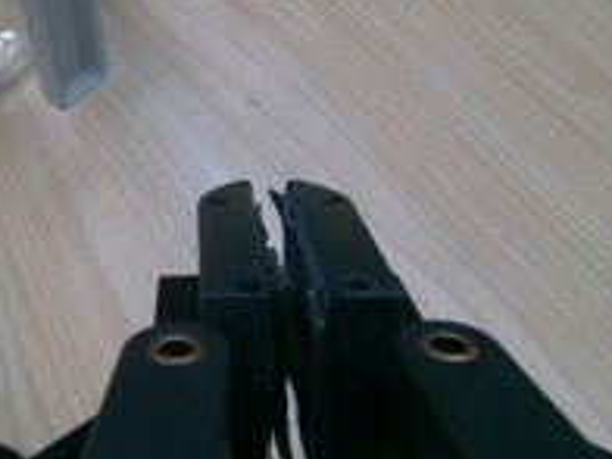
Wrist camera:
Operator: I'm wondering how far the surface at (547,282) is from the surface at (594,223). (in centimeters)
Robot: approximately 3.3 cm
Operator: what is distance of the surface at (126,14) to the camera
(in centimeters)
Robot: approximately 25.8 cm
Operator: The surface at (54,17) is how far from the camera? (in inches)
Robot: approximately 6.8 in
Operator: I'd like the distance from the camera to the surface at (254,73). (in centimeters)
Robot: approximately 25.3 cm
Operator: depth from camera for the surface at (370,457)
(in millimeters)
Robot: approximately 82 mm
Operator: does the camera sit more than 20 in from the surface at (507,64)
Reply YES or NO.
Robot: NO
